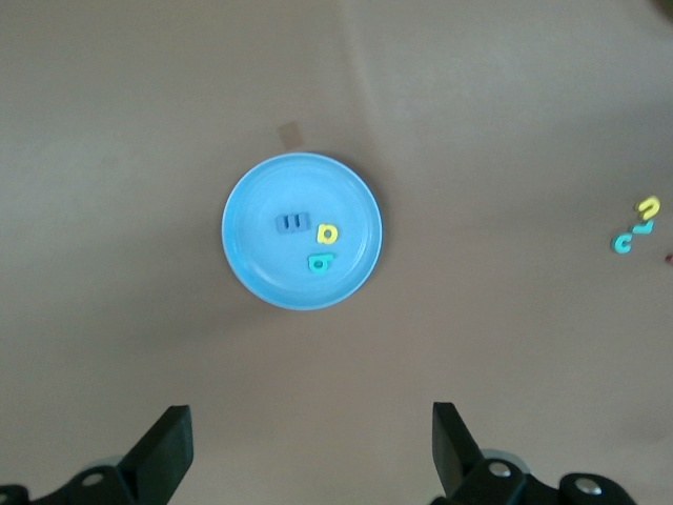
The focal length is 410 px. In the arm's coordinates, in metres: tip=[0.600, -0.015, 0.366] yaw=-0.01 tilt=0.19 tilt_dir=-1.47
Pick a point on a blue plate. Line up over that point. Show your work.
Blue plate: pixel (302, 230)
Going straight down, the gripper lands at: (324, 226)
Error right in the image: about -0.029 m
Error up in the image: about -0.005 m
Image right, in the arm's axes = (cos(yaw), sin(yaw)) = (cos(-0.01), sin(-0.01)) = (1.000, -0.010)
Image up, in the arm's axes = (-sin(yaw), cos(yaw)) = (0.010, 1.000)
Move = error right * image right + error up * image up = -0.029 * (1.000, -0.010) + (-0.005) * (0.010, 1.000) = (-0.029, -0.005) m
Target = tip + move = (0.600, -0.015) + (-0.029, -0.005) = (0.571, -0.020) m
Distance to move = sqrt((-0.029)^2 + (-0.005)^2) = 0.029 m
Lined up before moving (within 0.02 m)? 0.029 >= 0.02, so no
